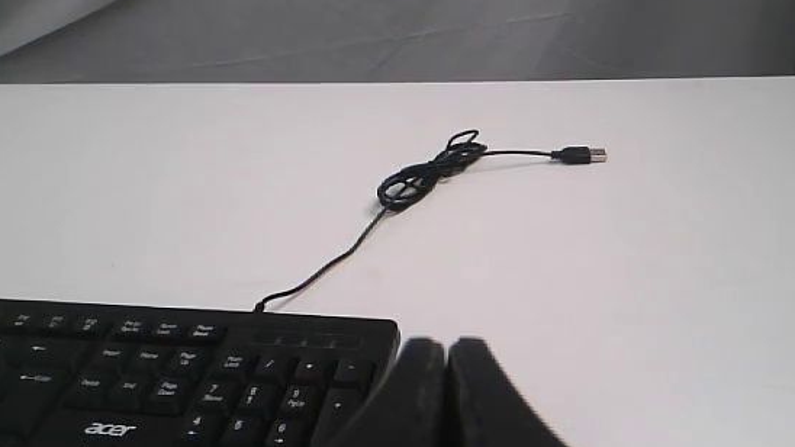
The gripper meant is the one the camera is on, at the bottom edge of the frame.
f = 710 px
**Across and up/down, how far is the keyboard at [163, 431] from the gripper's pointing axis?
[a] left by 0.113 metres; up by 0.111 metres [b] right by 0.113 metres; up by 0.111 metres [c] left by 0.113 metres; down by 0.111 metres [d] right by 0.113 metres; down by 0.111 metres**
c

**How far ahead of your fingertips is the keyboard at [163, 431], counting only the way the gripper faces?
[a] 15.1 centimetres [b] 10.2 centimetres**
a

